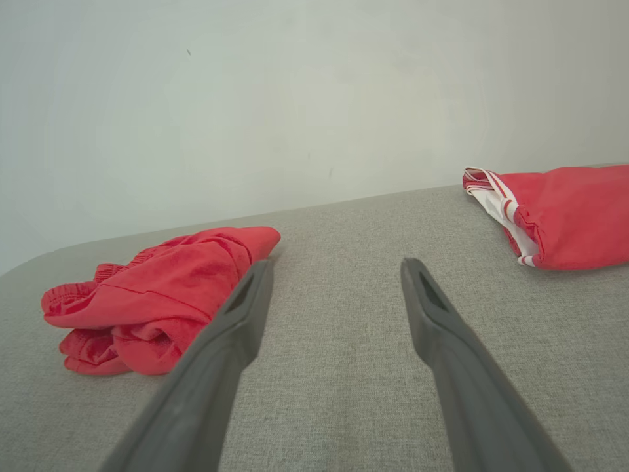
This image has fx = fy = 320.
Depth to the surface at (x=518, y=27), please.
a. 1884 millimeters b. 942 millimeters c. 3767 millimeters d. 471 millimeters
d
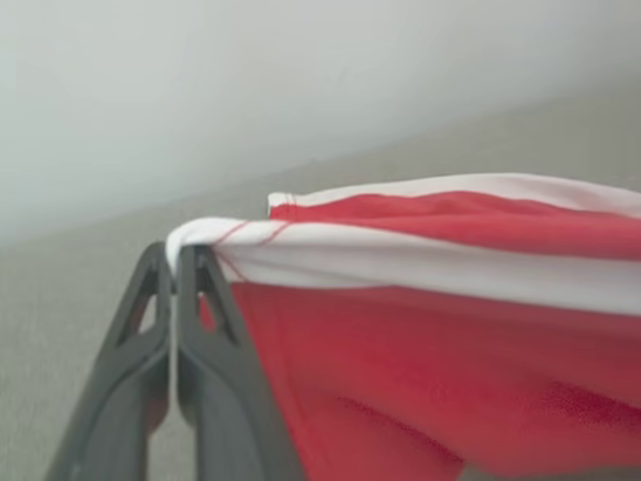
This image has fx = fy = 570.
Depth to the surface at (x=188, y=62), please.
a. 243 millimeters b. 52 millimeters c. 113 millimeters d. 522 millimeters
d
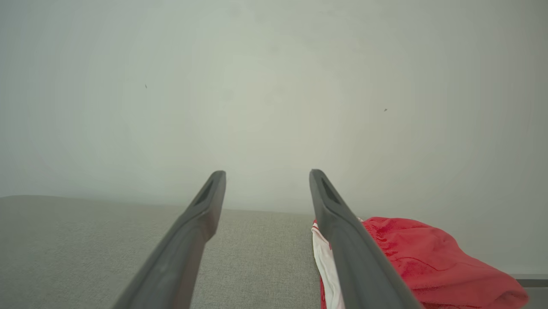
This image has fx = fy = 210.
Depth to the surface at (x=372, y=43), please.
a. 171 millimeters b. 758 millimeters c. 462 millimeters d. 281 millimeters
c
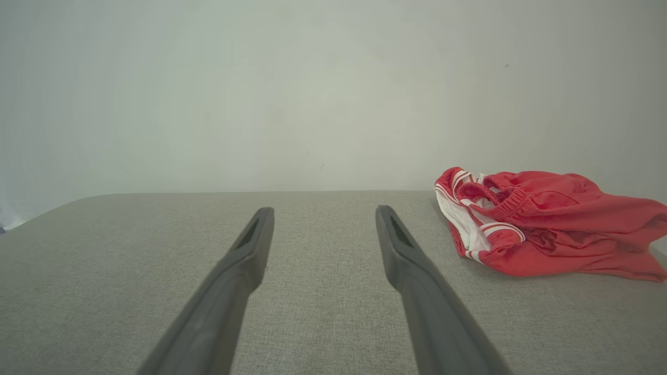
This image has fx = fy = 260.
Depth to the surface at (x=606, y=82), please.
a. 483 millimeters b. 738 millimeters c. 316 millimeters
a
